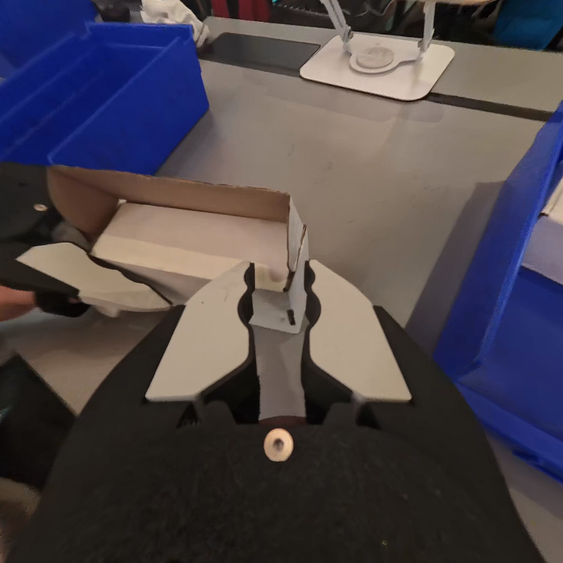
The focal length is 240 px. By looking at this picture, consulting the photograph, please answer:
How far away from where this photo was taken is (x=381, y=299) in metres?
0.239

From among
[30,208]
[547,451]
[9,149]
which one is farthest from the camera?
[9,149]

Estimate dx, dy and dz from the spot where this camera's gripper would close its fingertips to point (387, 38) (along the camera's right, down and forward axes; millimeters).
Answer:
(198, -443, 297)

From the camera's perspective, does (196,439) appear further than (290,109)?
No

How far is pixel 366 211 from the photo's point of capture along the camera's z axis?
287 mm

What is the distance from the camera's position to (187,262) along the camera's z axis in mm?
156

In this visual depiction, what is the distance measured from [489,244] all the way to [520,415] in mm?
139

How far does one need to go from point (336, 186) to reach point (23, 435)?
49.2 centimetres

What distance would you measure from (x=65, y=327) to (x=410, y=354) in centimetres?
34.4

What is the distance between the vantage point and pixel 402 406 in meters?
0.060

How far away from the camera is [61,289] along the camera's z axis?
151 millimetres

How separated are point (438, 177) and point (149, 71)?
38.6cm

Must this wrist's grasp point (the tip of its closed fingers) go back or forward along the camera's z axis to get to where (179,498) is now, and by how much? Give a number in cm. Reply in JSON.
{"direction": "back", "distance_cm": 10.1}

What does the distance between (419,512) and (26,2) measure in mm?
1044

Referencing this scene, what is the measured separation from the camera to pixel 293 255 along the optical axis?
0.141 metres

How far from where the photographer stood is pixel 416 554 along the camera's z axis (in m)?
0.037

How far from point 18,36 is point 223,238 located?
2.887 feet

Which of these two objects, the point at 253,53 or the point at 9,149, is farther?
the point at 253,53

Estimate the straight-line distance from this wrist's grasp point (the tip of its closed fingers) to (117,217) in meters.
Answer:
0.136

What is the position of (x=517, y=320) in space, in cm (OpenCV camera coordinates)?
(21.2, 3.6, 21.3)

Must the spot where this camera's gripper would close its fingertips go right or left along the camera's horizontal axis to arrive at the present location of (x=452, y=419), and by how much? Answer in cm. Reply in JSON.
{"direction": "right", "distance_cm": 4.3}

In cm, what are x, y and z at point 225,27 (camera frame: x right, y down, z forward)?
(-13.4, -60.5, 56.2)

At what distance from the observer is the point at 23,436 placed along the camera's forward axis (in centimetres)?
28.2

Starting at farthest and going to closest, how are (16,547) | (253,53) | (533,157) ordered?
(253,53), (533,157), (16,547)

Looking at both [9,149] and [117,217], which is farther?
[9,149]

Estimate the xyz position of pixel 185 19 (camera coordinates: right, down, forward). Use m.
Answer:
(-0.198, -0.538, 0.486)

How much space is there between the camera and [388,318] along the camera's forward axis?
8.8 centimetres
